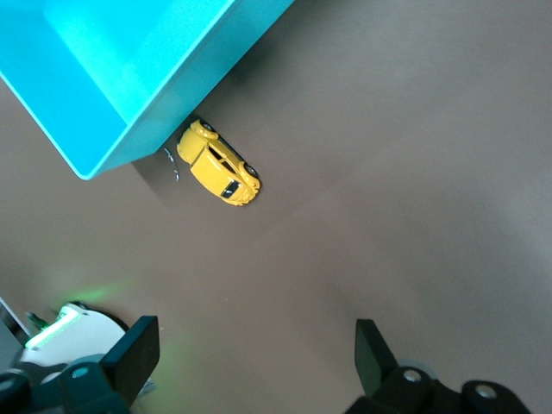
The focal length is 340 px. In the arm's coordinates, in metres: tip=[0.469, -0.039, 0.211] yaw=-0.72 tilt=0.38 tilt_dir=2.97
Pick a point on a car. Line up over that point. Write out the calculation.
Car: pixel (216, 163)
Where the gripper would land: (334, 213)
Gap right in the picture ~ -0.121 m
Gap up in the picture ~ 0.056 m
Picture right, in the arm's axes = (cos(yaw), sin(yaw)) = (cos(-0.72), sin(-0.72)) = (0.752, -0.659)
Picture up, in the arm's axes = (-sin(yaw), cos(yaw)) = (0.659, 0.752)
Move = gap right * picture right + gap up * picture up = -0.121 * (0.752, -0.659) + 0.056 * (0.659, 0.752) = (-0.054, 0.122) m
Target = tip + move = (0.469, -0.039) + (-0.054, 0.122) = (0.415, 0.083) m
Length of the move = sqrt((-0.054)**2 + 0.122**2) = 0.133 m
Already lined up (within 0.02 m)? 0.133 >= 0.02, so no
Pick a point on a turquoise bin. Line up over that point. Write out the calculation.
Turquoise bin: pixel (108, 73)
Where the gripper would land: (334, 213)
Gap right in the picture ~ -0.282 m
Gap up in the picture ~ 0.157 m
Picture right, in the arm's axes = (cos(yaw), sin(yaw)) = (cos(-0.72), sin(-0.72)) = (0.752, -0.659)
Picture up, in the arm's axes = (-sin(yaw), cos(yaw)) = (0.659, 0.752)
Move = gap right * picture right + gap up * picture up = -0.282 * (0.752, -0.659) + 0.157 * (0.659, 0.752) = (-0.109, 0.304) m
Target = tip + move = (0.469, -0.039) + (-0.109, 0.304) = (0.360, 0.265) m
Length of the move = sqrt((-0.109)**2 + 0.304**2) = 0.323 m
Already lined up (within 0.02 m)? 0.323 >= 0.02, so no
